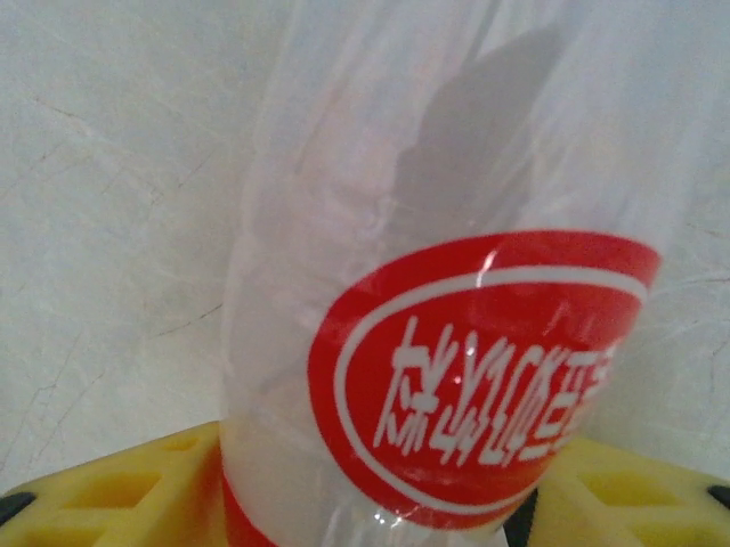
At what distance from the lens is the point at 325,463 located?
0.062 m

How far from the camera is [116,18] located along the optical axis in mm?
107

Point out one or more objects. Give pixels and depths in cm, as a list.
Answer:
- bottle [456, 375]: 5.6 cm

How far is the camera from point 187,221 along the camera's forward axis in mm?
109

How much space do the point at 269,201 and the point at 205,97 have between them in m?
0.029

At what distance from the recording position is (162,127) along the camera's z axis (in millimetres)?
107

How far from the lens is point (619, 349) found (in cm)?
8.3

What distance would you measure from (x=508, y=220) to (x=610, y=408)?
42 millimetres

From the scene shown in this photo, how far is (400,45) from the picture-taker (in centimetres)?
8.6

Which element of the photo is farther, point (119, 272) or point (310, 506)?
point (119, 272)

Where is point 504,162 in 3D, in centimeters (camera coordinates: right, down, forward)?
(2.7, -2.1, 8.2)

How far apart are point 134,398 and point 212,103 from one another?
0.081 meters

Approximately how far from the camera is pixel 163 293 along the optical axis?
0.114 m

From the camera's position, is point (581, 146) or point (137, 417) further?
point (137, 417)

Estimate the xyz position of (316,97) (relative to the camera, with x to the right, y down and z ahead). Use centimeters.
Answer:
(-0.9, -3.7, 9.4)

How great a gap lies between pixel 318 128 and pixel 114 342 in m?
0.081

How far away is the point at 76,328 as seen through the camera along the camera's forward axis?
12.5cm
